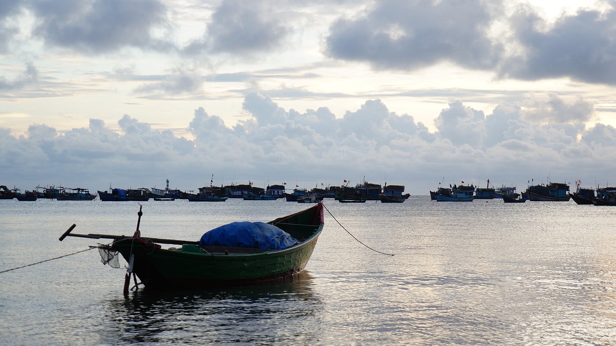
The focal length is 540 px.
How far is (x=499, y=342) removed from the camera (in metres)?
14.3

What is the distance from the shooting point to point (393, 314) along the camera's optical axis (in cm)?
1728

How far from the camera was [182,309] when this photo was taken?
17.7 metres

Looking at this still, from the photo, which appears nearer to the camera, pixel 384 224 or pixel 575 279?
pixel 575 279

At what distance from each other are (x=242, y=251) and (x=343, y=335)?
25.0ft

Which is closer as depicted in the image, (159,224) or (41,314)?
(41,314)

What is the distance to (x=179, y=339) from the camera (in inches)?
567

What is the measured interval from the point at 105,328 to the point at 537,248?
31.3 m

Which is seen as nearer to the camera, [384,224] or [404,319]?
[404,319]

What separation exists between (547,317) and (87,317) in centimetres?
1418

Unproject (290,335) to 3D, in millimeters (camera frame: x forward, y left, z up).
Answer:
(15016, 484, -4471)

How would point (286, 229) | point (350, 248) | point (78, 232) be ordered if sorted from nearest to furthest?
point (286, 229)
point (350, 248)
point (78, 232)

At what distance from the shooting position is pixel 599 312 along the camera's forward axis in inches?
693

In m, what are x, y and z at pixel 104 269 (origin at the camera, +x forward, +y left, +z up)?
(26.53, 9.90, -4.71)

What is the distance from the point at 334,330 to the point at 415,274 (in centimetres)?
1104

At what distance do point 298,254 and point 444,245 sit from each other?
62.2 ft

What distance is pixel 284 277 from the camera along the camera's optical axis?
23.1 meters

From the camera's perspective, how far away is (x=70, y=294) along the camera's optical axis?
2039 cm

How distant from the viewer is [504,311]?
701 inches

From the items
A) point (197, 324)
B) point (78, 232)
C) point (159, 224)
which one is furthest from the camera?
point (159, 224)

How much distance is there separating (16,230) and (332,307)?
45.0 m

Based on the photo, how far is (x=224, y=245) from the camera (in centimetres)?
2183

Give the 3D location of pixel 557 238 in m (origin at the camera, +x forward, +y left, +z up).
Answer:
(46.62, -21.36, -5.64)
